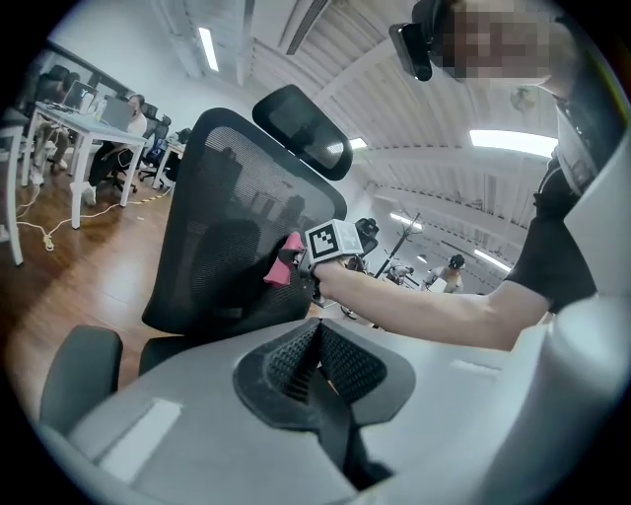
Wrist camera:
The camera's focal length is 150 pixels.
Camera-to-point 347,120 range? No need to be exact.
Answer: About 8 ft.
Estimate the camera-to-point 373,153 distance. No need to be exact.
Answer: Point 373,153 sits about 9 ft away.
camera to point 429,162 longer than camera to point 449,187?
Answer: No
